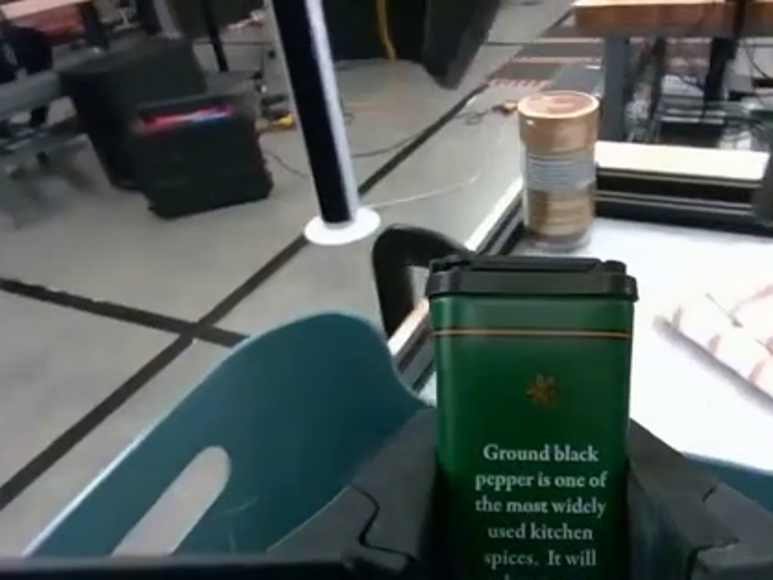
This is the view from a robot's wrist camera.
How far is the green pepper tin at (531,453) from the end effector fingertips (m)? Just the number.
0.027
